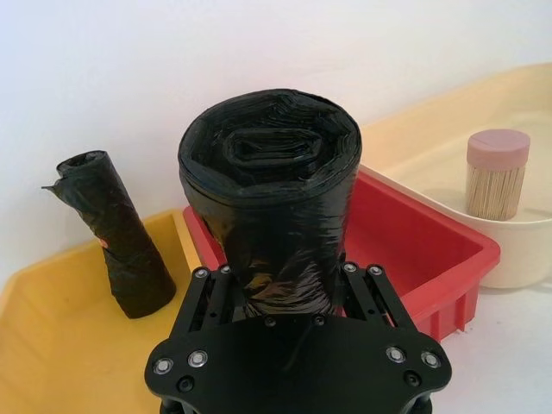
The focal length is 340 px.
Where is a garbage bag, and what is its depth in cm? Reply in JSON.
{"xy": [90, 187], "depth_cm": 27.4}
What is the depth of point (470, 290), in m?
0.230
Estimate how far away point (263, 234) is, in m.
0.098
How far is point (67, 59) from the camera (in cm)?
28.9
